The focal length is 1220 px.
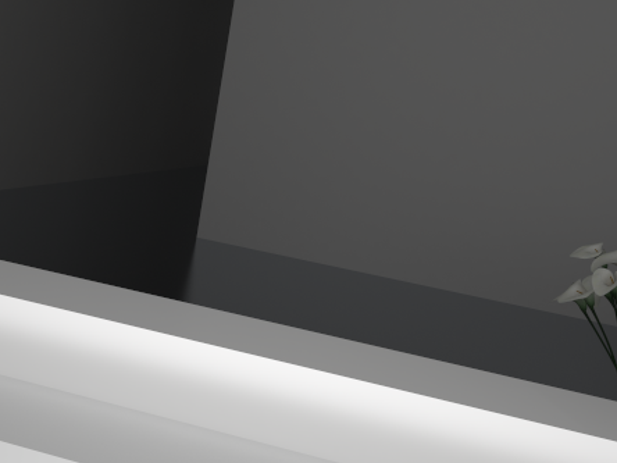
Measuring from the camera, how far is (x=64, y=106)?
26.7 feet

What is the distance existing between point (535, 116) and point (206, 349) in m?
5.70

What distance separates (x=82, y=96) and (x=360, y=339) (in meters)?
3.88

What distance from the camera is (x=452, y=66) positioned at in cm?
652

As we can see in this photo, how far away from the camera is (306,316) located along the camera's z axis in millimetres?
5461

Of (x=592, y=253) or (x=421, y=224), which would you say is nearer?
(x=592, y=253)

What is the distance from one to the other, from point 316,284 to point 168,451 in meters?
5.37

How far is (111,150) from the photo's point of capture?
8.99m

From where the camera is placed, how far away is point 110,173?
905 centimetres

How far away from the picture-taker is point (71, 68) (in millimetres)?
8128

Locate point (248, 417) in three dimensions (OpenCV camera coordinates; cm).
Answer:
(-4, 13, 90)

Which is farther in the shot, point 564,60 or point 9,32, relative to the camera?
point 9,32

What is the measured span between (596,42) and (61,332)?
18.7 ft

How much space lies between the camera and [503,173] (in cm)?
650

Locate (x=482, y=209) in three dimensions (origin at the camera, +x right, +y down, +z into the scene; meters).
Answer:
(0.93, -0.12, 6.55)

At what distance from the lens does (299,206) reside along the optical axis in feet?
22.4

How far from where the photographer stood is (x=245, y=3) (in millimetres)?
6820

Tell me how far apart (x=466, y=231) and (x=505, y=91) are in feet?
2.55

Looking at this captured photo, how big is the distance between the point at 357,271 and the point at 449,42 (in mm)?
1346

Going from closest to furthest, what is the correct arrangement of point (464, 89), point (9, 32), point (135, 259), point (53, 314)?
1. point (53, 314)
2. point (135, 259)
3. point (464, 89)
4. point (9, 32)

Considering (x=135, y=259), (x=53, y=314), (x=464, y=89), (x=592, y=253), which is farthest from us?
(x=464, y=89)

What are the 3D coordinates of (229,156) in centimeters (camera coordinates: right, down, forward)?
(-44, -43, 693)
